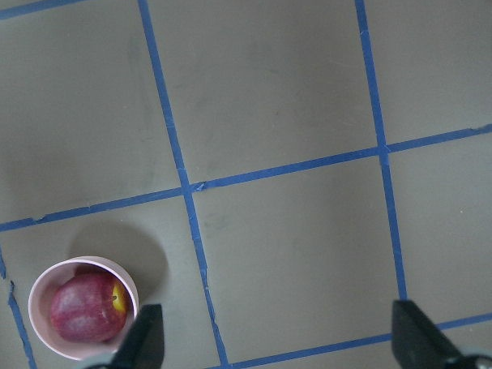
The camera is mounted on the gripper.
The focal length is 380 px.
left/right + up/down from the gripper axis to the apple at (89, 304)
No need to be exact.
Shift 0.19m left and 0.11m down.
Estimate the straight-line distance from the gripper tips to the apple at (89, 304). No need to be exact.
I'd put it at 0.32m.
